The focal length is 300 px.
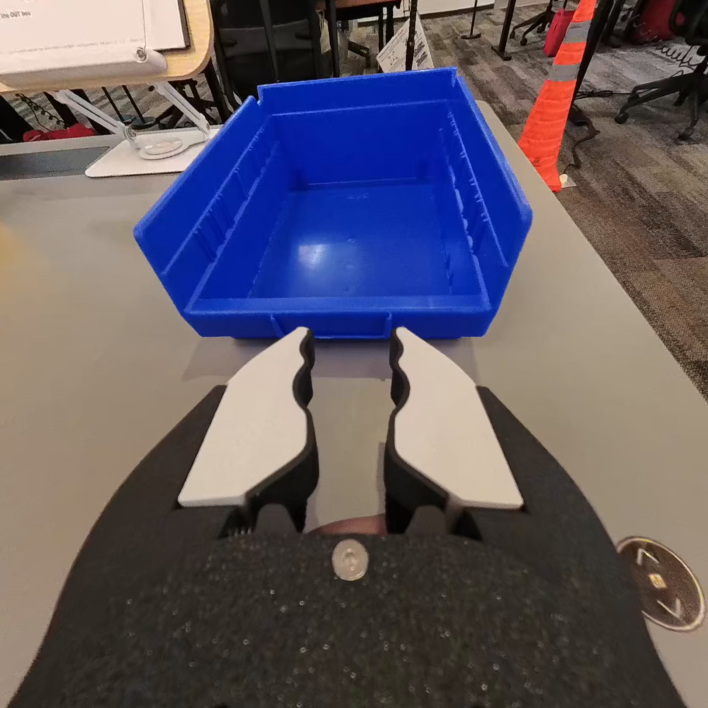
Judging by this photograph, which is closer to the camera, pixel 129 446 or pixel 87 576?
pixel 87 576

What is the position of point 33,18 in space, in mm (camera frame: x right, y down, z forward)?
(-368, -384, 340)

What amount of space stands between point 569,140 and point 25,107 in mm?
4360

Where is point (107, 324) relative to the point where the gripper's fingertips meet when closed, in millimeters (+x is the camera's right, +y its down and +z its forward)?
(-226, -17, 130)

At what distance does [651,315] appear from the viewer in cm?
105.6

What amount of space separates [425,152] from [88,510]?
0.454 m

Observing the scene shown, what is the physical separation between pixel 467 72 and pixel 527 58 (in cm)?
68.7

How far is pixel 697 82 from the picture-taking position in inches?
69.06

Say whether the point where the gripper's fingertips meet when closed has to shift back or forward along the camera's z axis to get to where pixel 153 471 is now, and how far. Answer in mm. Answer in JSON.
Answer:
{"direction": "back", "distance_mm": 76}

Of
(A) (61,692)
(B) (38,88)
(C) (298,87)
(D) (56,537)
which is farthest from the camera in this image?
(B) (38,88)

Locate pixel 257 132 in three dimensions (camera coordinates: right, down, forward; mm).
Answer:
(-101, -232, 311)

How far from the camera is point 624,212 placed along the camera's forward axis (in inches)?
55.48

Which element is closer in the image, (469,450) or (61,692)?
(61,692)

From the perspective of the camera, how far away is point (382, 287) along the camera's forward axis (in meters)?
0.270

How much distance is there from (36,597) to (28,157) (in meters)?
0.777

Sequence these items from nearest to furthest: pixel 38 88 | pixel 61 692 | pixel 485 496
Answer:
pixel 61 692
pixel 485 496
pixel 38 88

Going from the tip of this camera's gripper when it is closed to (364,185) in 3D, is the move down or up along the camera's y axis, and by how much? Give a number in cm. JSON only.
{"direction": "up", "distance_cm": 20.9}

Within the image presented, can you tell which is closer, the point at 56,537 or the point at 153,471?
the point at 153,471

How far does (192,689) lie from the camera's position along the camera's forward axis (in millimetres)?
37

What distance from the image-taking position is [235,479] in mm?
65

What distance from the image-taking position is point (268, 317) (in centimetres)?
19.6

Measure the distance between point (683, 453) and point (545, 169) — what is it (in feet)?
6.143

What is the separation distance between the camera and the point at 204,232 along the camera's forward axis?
0.723 feet

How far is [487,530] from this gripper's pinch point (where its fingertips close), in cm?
10.0

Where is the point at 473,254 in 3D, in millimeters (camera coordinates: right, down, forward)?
(83, -70, 208)

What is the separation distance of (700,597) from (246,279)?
34.1 cm

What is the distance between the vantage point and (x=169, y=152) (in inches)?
19.23
